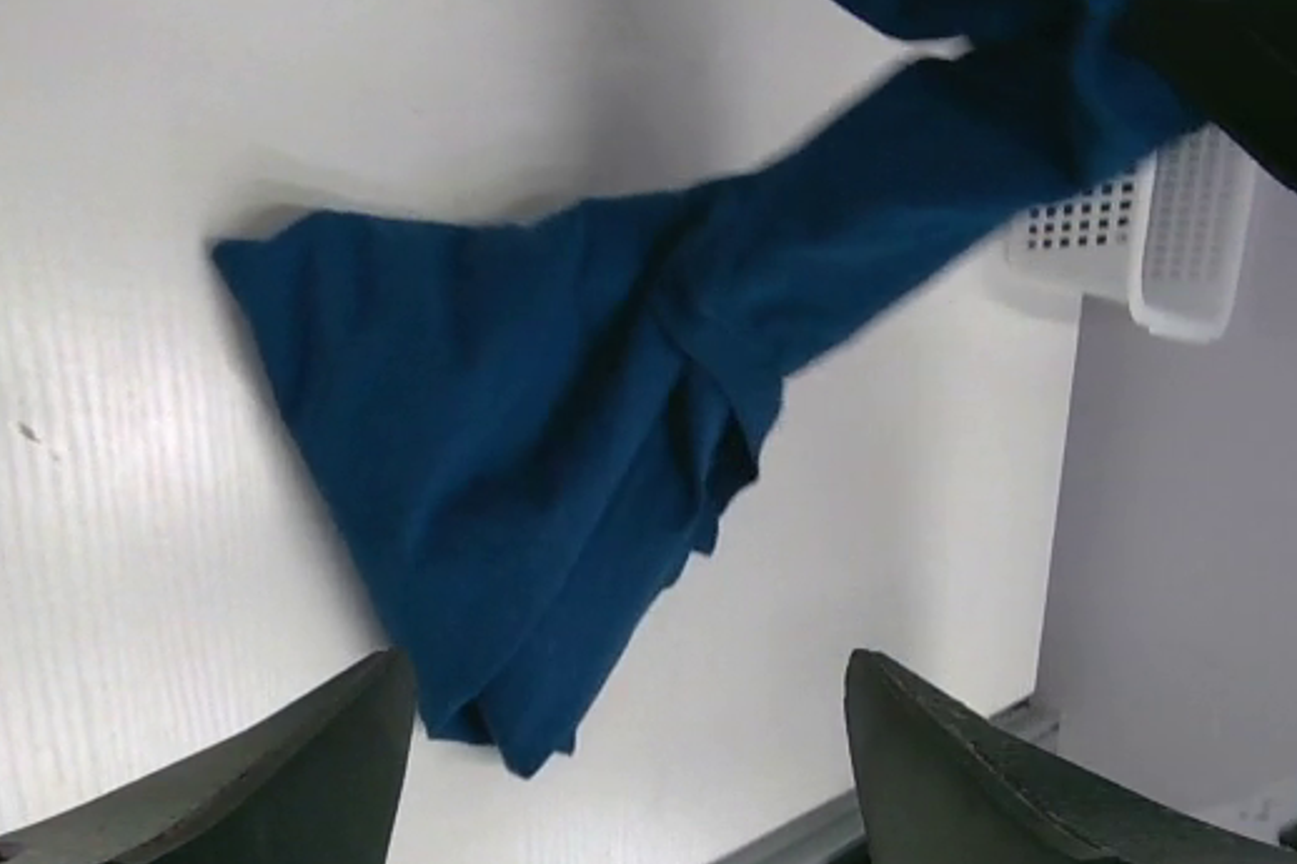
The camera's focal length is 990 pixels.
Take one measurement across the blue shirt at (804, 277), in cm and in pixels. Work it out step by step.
True span ≈ 31.5 cm
Opposite edges: (339, 528), (1166, 83)
Span in the image = √((1166 − 339)² + (528 − 83)²) = 939 px
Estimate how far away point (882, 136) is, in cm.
35.2
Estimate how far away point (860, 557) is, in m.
0.645
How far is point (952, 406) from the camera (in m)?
0.698
